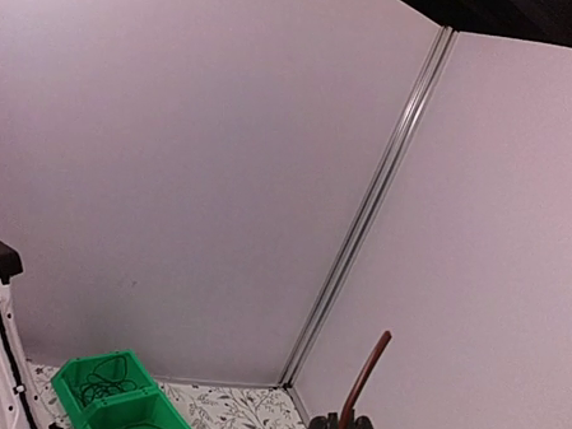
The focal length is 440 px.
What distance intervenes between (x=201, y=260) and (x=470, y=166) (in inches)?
22.04

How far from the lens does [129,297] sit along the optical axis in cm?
86.7

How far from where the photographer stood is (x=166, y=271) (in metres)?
0.870

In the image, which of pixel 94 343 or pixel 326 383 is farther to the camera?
pixel 326 383

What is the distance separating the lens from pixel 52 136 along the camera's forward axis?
0.694 metres

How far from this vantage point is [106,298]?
2.794 ft

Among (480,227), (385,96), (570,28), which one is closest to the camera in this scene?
(480,227)

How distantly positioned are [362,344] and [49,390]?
2.147ft

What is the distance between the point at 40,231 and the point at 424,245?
0.738 meters

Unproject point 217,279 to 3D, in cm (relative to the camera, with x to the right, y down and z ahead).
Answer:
(-14.8, 13.8, 91.6)

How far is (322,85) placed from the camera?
0.816 m

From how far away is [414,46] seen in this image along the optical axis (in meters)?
0.836

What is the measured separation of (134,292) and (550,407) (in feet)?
2.585

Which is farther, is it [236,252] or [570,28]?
[570,28]

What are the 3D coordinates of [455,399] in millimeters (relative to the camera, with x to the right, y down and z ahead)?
(272, 307, 632)

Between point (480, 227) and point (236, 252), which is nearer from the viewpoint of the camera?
point (480, 227)

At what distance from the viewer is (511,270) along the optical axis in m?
0.602

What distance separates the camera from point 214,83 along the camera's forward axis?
0.751 m

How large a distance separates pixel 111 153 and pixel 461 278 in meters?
0.655

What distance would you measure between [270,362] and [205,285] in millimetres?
298

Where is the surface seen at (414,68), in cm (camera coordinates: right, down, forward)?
(26.8, -31.2, 85.6)

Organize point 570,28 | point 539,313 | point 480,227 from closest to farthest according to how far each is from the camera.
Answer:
1. point 539,313
2. point 480,227
3. point 570,28

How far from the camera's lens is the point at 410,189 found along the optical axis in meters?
0.856
